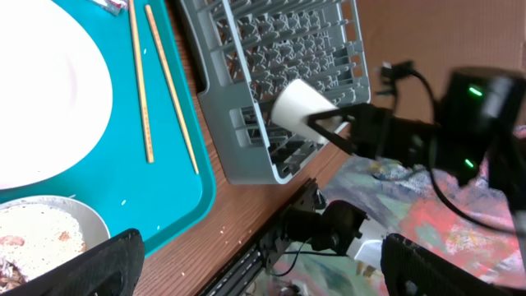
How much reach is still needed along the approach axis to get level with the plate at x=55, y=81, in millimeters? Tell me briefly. 195 millimeters forward.
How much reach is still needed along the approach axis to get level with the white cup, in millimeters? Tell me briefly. 289 millimeters forward.
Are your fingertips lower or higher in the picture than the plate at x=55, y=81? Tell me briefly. The fingertips are lower in the picture.
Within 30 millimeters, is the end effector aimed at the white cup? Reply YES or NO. NO
